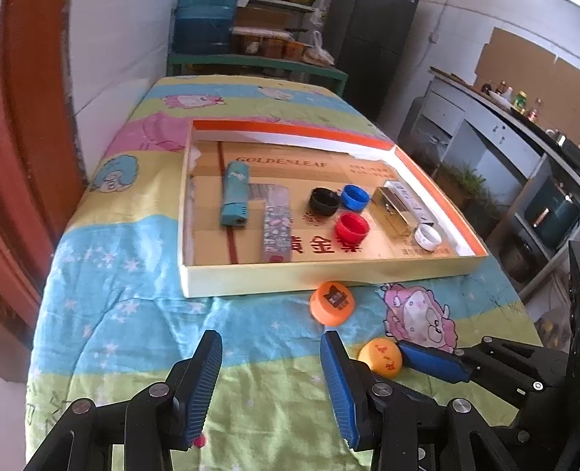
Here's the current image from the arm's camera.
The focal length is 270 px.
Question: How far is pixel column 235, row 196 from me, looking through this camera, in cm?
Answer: 23.2cm.

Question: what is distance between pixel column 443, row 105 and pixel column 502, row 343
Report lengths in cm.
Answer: I'd say 160.1cm.

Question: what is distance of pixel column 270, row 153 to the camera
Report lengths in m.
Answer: I'd say 0.333m.

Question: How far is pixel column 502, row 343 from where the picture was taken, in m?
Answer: Approximately 0.134m.

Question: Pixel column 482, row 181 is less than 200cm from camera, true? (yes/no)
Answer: yes

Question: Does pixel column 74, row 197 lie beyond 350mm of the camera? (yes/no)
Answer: no

